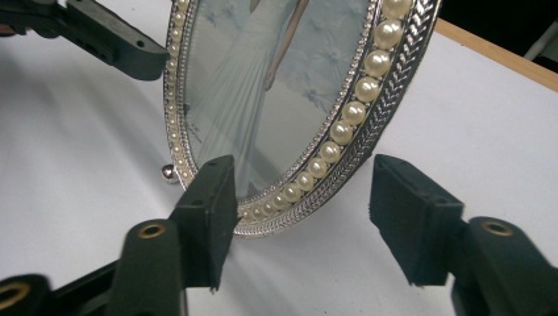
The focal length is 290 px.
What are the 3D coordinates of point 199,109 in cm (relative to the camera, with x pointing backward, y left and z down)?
(-15.1, 4.2, -2.5)

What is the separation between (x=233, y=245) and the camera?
0.522 ft

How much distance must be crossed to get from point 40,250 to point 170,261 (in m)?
0.14

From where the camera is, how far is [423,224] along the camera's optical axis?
70mm

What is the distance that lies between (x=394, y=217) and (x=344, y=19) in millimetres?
64

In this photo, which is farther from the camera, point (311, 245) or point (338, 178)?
point (311, 245)

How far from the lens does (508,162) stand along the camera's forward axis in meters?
0.23

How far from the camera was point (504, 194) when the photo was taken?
0.669ft

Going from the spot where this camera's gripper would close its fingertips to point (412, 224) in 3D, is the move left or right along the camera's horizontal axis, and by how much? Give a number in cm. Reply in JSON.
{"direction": "right", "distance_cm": 2.6}

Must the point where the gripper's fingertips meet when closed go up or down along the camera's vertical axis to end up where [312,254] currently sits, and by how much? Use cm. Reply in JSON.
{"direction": "down", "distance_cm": 4.8}

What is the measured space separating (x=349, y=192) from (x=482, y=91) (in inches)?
8.04

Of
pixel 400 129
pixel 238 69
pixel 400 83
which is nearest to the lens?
pixel 400 83

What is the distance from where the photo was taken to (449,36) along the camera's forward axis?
379 millimetres

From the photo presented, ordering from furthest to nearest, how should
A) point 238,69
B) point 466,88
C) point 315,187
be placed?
point 466,88 → point 238,69 → point 315,187

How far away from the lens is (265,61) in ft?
0.38

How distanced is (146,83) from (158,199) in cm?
11.5

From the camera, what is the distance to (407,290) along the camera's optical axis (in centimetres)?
15.3

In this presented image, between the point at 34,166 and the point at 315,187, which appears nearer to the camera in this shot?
the point at 315,187

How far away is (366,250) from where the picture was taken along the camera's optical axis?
0.542ft

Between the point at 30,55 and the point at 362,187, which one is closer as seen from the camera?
the point at 362,187

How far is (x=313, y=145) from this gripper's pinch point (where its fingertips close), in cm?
1.6

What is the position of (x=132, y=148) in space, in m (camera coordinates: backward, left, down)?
(-0.194, 0.099, -0.007)

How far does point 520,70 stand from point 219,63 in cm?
38.4

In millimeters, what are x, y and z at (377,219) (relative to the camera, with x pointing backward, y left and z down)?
(-92, -32, 20)

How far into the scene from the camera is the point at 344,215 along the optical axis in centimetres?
17.9

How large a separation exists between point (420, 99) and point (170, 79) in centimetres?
22.0

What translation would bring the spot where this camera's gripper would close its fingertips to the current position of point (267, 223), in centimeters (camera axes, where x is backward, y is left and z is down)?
(-1.0, 1.3, 2.1)
